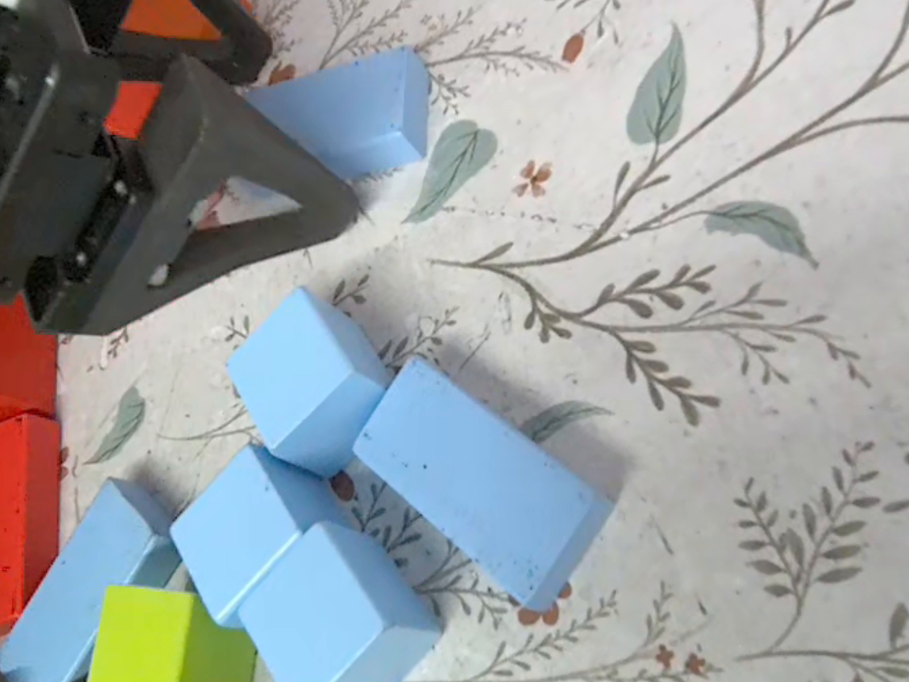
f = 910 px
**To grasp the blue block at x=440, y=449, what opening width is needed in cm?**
2.9

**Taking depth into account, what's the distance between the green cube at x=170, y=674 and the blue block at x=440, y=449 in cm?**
8.3

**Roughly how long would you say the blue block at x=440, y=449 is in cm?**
6.1

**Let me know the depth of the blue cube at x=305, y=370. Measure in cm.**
22.7

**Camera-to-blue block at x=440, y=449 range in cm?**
22.0

